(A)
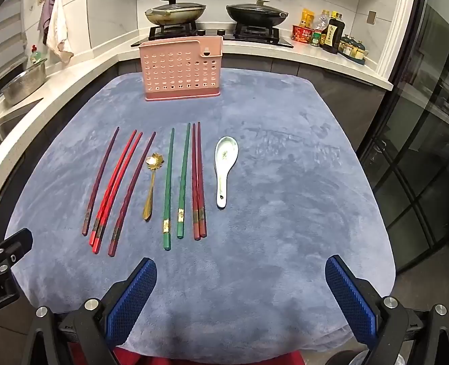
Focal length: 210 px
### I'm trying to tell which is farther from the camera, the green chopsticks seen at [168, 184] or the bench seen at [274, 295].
the green chopsticks

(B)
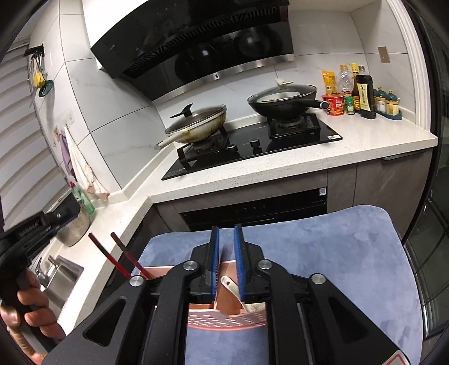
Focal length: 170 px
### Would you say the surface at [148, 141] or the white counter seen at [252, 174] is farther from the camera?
the surface at [148, 141]

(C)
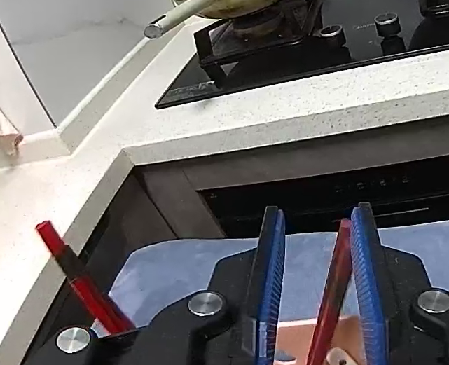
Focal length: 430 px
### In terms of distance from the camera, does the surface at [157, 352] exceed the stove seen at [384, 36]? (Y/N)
N

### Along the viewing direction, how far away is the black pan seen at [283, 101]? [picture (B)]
56.4 centimetres

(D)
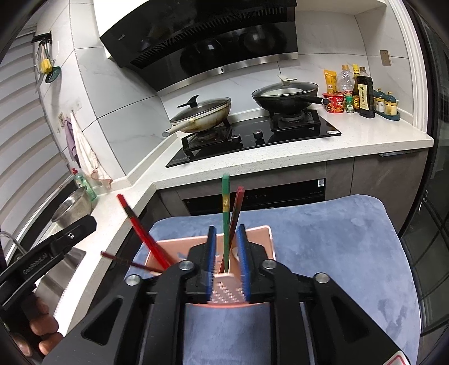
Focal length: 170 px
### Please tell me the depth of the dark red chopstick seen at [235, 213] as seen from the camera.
20.7 centimetres

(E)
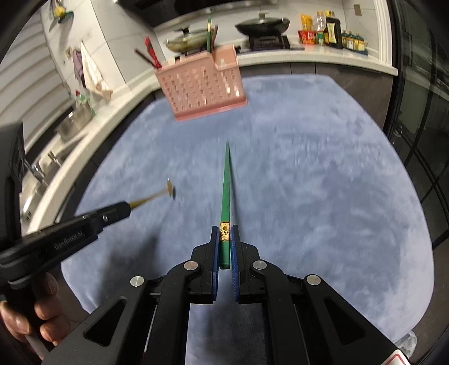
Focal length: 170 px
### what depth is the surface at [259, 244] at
18.1 centimetres

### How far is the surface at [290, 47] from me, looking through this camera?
60.6 centimetres

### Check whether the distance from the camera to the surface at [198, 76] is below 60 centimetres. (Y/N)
Y

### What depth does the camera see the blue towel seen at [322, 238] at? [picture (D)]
32.1 centimetres

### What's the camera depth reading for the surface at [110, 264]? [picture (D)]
41.8 centimetres

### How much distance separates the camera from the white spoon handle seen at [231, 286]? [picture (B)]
21.6 centimetres

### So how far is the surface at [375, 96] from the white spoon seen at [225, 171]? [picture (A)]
102.1 centimetres

